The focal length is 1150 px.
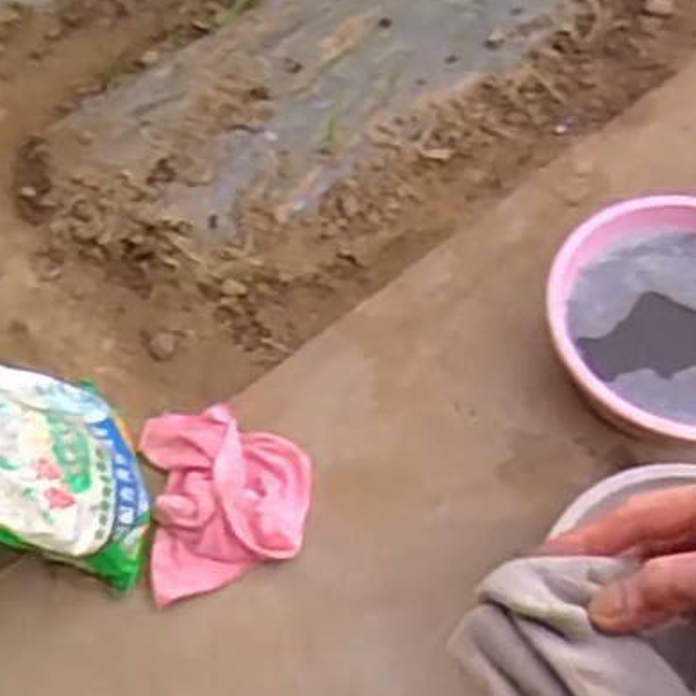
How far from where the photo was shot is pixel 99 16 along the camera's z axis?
206.0 cm

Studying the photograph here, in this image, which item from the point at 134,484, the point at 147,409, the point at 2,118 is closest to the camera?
the point at 134,484

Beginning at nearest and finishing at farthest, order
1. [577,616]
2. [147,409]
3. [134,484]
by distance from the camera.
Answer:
[577,616] → [134,484] → [147,409]

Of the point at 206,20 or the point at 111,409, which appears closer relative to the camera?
the point at 111,409

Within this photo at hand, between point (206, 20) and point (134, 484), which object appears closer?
point (134, 484)

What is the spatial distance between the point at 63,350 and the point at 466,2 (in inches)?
36.67

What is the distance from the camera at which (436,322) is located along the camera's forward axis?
167.8cm

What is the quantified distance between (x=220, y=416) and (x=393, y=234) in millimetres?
422

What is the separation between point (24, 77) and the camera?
1966mm

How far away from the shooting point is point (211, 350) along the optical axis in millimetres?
1676

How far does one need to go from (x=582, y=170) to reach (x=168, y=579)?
0.884m

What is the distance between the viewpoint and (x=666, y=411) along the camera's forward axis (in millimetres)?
1487

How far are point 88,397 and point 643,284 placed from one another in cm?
77.1

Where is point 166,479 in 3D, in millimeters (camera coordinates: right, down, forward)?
(-246, 178, 1536)

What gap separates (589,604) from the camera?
500mm

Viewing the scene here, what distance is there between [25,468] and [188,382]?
0.359m

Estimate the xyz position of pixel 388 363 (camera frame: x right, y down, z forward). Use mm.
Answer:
(56, 22, 1633)

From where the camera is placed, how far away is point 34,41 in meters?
2.003

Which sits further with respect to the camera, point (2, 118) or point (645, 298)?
point (2, 118)

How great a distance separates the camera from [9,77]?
1961 millimetres

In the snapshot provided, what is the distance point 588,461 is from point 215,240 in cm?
64.6

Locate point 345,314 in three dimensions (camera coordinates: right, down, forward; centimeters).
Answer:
(-0.5, -4.8, 168.4)

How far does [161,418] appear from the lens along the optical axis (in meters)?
1.594
